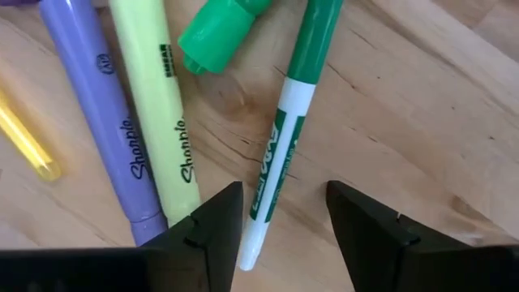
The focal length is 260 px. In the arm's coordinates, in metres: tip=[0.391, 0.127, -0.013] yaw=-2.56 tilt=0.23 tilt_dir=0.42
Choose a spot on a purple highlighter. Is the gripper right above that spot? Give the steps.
Purple highlighter: at (96, 113)
Going straight down, the gripper lands at: (289, 190)
Gap right in the image ~ -0.066 m
Gap up in the image ~ 0.034 m
Image right, in the arm's axes = (cos(yaw), sin(yaw)) = (cos(-2.56), sin(-2.56)) = (-0.836, -0.549)
Image up, in the arm's axes = (-sin(yaw), cos(yaw)) = (0.549, -0.836)
Move = gap right * image right + gap up * image up = -0.066 * (-0.836, -0.549) + 0.034 * (0.549, -0.836) = (0.074, 0.008) m
New position = tip + move = (0.391, 0.127) + (0.074, 0.008) = (0.465, 0.135) m
Length of the move = sqrt(0.074**2 + 0.008**2) = 0.074 m
Lined up (within 0.02 m)? 0.074 >= 0.02, so no
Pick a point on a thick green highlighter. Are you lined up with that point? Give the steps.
Thick green highlighter: at (216, 29)
Going straight down, the gripper lands at: (289, 190)
Gap right in the image ~ -0.021 m
Gap up in the image ~ 0.061 m
Image right, in the arm's axes = (cos(yaw), sin(yaw)) = (cos(-2.56), sin(-2.56)) = (-0.836, -0.549)
Image up, in the arm's axes = (-sin(yaw), cos(yaw)) = (0.549, -0.836)
Move = gap right * image right + gap up * image up = -0.021 * (-0.836, -0.549) + 0.061 * (0.549, -0.836) = (0.051, -0.039) m
New position = tip + move = (0.391, 0.127) + (0.051, -0.039) = (0.442, 0.088) m
Length of the move = sqrt(0.051**2 + (-0.039)**2) = 0.064 m
Lined up (within 0.02 m)? 0.064 >= 0.02, so no
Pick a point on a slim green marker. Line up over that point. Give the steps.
Slim green marker: at (283, 129)
Going straight down, the gripper lands at: (289, 190)
Gap right in the image ~ 0.000 m
Gap up in the image ~ 0.030 m
Image right, in the arm's axes = (cos(yaw), sin(yaw)) = (cos(-2.56), sin(-2.56)) = (-0.836, -0.549)
Image up, in the arm's axes = (-sin(yaw), cos(yaw)) = (0.549, -0.836)
Move = gap right * image right + gap up * image up = 0.000 * (-0.836, -0.549) + 0.030 * (0.549, -0.836) = (0.016, -0.025) m
New position = tip + move = (0.391, 0.127) + (0.016, -0.025) = (0.407, 0.102) m
Length of the move = sqrt(0.016**2 + (-0.025)**2) = 0.030 m
Lined up before moving (within 0.02 m)? 0.030 >= 0.02, so no
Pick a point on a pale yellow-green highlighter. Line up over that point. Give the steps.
Pale yellow-green highlighter: at (154, 105)
Going straight down, the gripper lands at: (289, 190)
Gap right in the image ~ -0.044 m
Gap up in the image ~ 0.037 m
Image right, in the arm's axes = (cos(yaw), sin(yaw)) = (cos(-2.56), sin(-2.56)) = (-0.836, -0.549)
Image up, in the arm's axes = (-sin(yaw), cos(yaw)) = (0.549, -0.836)
Move = gap right * image right + gap up * image up = -0.044 * (-0.836, -0.549) + 0.037 * (0.549, -0.836) = (0.057, -0.007) m
New position = tip + move = (0.391, 0.127) + (0.057, -0.007) = (0.448, 0.120) m
Length of the move = sqrt(0.057**2 + (-0.007)**2) = 0.057 m
Lined up before moving (within 0.02 m)? 0.057 >= 0.02, so no
